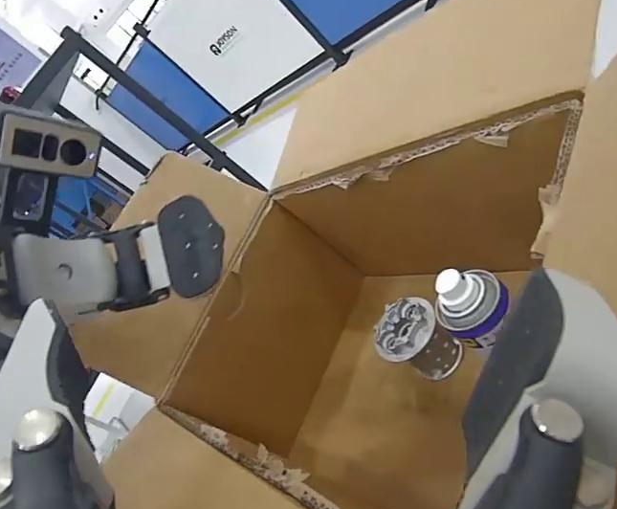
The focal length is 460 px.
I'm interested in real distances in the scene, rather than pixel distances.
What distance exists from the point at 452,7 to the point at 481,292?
218 millimetres

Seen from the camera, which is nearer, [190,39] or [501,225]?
[501,225]

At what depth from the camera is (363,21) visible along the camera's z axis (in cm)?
285.8

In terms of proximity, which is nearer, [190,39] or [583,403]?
[583,403]

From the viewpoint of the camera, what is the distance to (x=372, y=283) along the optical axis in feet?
1.709

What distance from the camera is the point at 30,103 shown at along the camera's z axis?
765mm

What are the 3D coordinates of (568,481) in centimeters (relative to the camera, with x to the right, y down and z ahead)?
(3.8, 3.4, 6.7)

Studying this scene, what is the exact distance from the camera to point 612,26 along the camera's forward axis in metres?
1.448

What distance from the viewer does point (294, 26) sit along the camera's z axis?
10.170 feet

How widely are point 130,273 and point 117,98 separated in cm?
444.7

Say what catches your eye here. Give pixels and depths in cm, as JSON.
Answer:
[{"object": "spray can", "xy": [469, 306], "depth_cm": 27.5}, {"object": "metal disc", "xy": [412, 331], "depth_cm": 36.0}]

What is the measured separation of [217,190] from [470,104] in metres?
0.267

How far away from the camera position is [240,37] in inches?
132.68

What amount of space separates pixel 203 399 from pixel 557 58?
384 millimetres

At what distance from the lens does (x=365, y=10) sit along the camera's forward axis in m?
2.775

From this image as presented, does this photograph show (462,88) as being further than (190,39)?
No

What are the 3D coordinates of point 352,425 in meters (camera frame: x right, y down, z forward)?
(0.038, 0.163, 0.426)

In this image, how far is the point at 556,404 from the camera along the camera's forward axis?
0.242 feet
